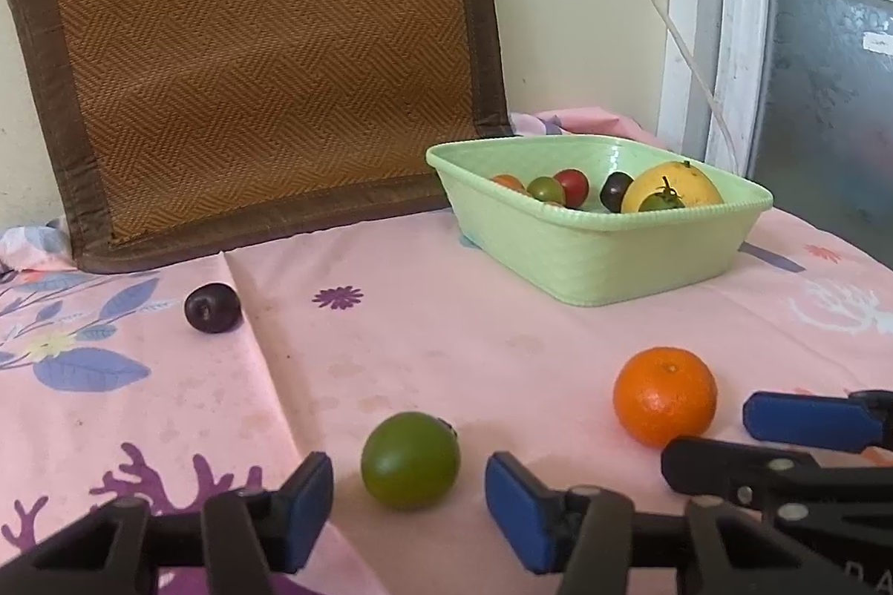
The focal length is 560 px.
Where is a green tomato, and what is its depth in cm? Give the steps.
Position in the image: (410, 454)
Endpoints: (361, 460), (459, 460)
Span in pixels = 459 − 361 = 98 px
Actual span ≈ 2.9 cm
Distance = focal length × actual span ÷ span in pixels = 560 × 2.9 ÷ 98 = 16.6 cm
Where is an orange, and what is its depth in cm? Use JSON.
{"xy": [665, 394], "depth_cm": 17.3}
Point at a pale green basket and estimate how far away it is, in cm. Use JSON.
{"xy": [591, 257], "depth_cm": 24.3}
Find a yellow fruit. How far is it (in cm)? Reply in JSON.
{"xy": [690, 182], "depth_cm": 27.1}
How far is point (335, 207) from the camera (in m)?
0.39
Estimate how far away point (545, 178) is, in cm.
35.9
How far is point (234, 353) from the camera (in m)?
0.24
